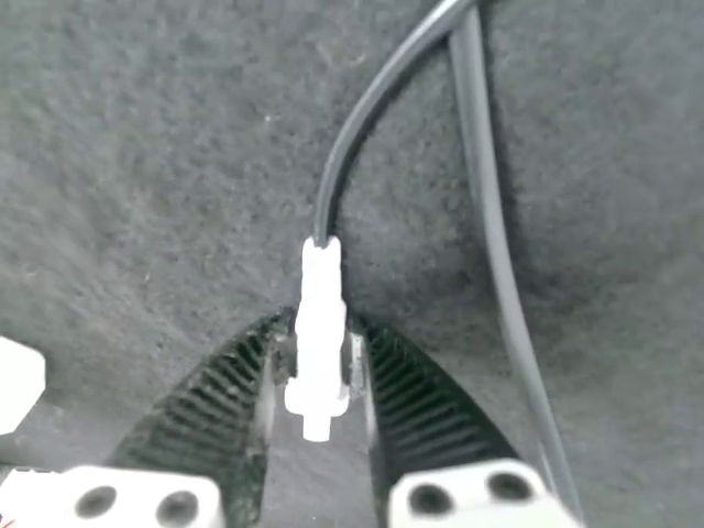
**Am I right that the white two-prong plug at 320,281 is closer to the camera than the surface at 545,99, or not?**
nope

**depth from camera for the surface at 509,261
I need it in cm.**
9.6 cm

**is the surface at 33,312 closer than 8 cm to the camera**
nope

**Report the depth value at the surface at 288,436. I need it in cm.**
16.1 cm

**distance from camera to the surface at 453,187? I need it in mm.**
91 mm

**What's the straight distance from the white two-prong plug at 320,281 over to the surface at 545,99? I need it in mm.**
57 mm

